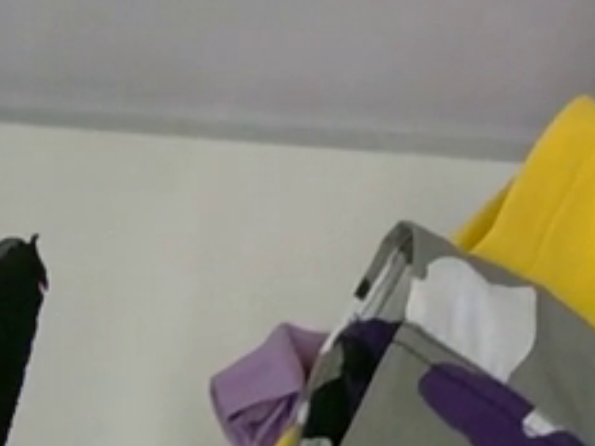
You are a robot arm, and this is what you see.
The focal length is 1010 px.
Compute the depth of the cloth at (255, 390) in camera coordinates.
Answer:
Approximately 39.5 cm
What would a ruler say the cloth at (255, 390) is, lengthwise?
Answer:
Approximately 5.6 cm
